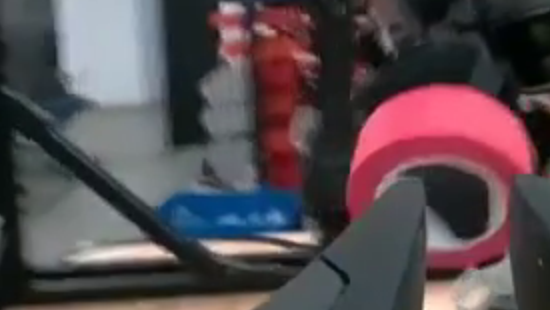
Estimate the distance that separates the spot at <347, 277> and the spot at <177, 87>. Give it in cm.
=> 466 cm
How do the spot at <507, 291> and the spot at <347, 277> compare, which is closer to the camera?
=> the spot at <347, 277>
the camera and the spot at <141, 35> more than 670 cm apart? Answer yes or no.
=> no
Between the spot at <245, 239> and the spot at <91, 93>, which is nearer the lens?
=> the spot at <245, 239>
